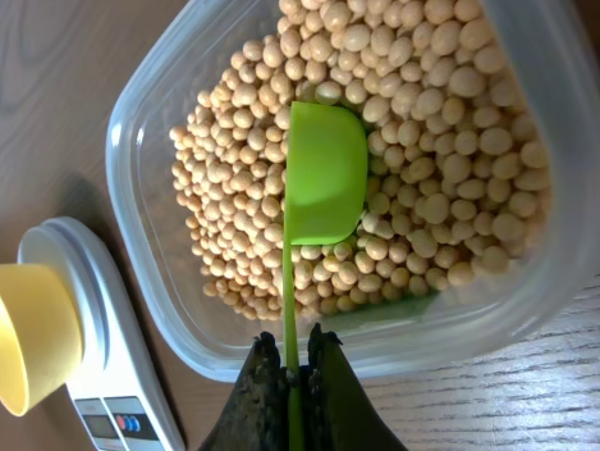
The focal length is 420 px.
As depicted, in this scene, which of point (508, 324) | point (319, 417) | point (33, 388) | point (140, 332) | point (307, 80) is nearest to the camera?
point (319, 417)

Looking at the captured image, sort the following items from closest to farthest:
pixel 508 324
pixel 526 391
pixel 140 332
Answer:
pixel 508 324 < pixel 526 391 < pixel 140 332

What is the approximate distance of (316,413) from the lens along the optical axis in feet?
0.215

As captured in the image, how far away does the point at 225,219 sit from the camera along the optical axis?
0.162 meters

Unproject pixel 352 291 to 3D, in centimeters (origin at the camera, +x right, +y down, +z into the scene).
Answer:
(1.7, 2.1, 13.5)

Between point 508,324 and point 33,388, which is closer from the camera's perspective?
point 508,324

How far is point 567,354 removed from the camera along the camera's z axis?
0.148 m

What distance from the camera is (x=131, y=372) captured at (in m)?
0.309

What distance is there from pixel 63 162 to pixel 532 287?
38.7 cm

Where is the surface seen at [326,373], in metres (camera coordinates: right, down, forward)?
(0.005, 0.025, 0.071)

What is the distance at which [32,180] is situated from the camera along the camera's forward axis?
41.4cm

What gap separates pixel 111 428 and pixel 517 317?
384 millimetres

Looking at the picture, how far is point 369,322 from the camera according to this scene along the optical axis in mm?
123

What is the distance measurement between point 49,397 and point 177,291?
476 mm

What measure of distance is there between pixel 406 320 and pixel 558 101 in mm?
62

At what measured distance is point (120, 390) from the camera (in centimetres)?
32.6

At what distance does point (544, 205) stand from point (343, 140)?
5.3 centimetres

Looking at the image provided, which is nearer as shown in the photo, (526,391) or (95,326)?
(526,391)

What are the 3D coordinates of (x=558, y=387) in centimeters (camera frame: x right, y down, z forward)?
(9.2, 5.8, 15.1)

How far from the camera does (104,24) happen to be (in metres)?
0.284

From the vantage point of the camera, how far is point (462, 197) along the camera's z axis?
0.108m

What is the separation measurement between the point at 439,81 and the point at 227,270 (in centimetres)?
10.8

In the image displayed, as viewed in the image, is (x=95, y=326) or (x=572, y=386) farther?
(x=95, y=326)
